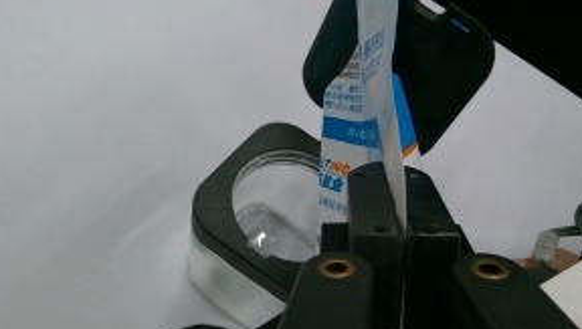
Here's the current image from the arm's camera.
the spot at pixel (x=477, y=225) vs the spot at pixel (x=467, y=49) closest - The spot at pixel (x=467, y=49)
est. distance the spot at pixel (x=233, y=321) to the spot at pixel (x=467, y=49) - 18.0 cm
the spot at pixel (x=530, y=81) distance from viewpoint - 44.2 cm
3D distance between the spot at pixel (x=530, y=81) and the spot at pixel (x=65, y=105) - 42.3 cm
line length the spot at pixel (x=423, y=49) to the spot at pixel (x=477, y=225) - 18.9 cm
